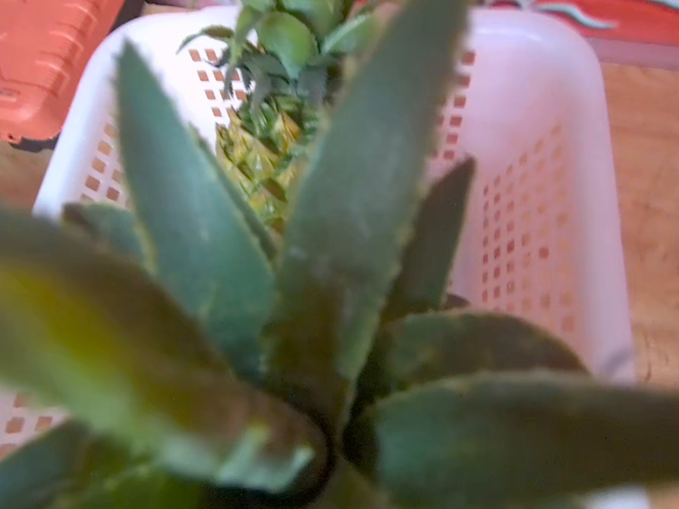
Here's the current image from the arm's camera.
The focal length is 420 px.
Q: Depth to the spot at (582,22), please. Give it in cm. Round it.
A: Its depth is about 32 cm.
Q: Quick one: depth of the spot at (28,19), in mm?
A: The depth is 307 mm.
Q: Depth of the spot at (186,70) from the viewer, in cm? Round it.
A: It's about 24 cm away.
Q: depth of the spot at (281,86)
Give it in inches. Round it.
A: The spot at (281,86) sits about 7 in away.
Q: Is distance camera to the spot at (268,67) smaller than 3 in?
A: no
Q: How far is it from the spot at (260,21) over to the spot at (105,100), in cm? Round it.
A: I get 12 cm.
